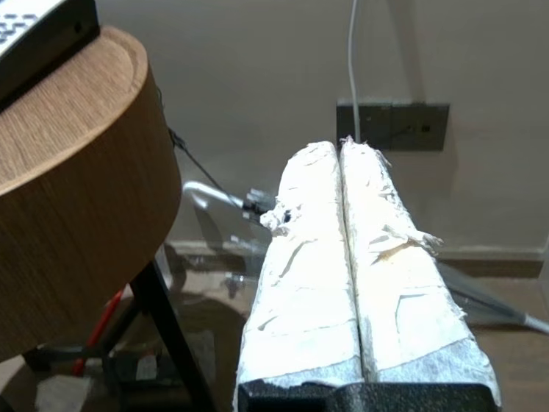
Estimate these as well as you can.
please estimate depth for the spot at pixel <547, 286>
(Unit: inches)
34.2 inches
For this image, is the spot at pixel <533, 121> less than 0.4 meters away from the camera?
no
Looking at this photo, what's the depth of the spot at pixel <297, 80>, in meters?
0.703 meters
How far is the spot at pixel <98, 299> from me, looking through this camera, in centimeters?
43.4 centimeters
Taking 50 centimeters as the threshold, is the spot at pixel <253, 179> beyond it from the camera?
yes
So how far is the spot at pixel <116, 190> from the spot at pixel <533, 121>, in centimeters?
61.6 centimeters
